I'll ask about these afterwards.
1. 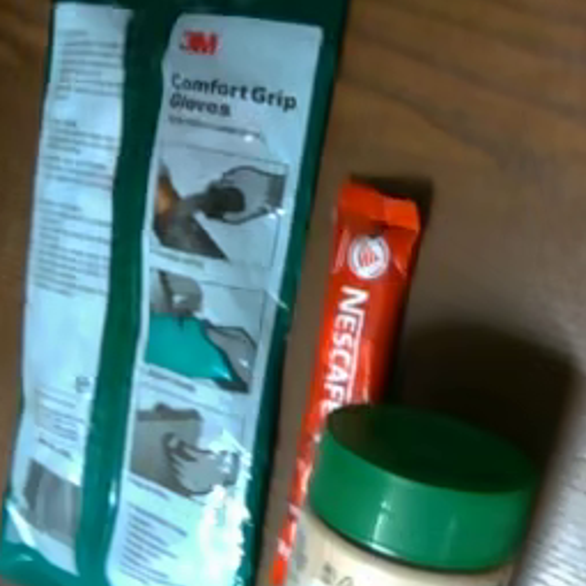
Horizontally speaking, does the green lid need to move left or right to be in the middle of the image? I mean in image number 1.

left

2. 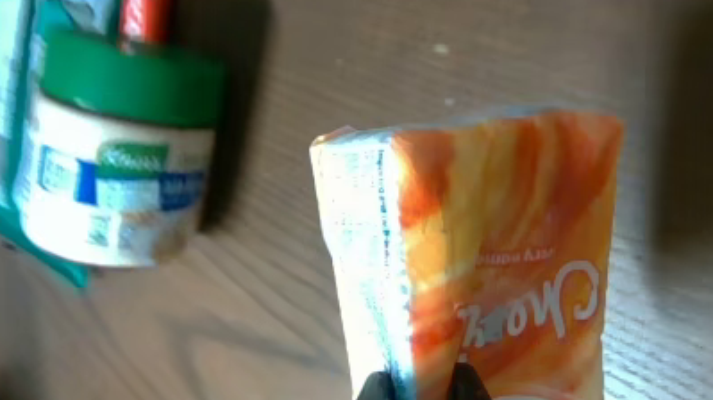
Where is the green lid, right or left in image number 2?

left

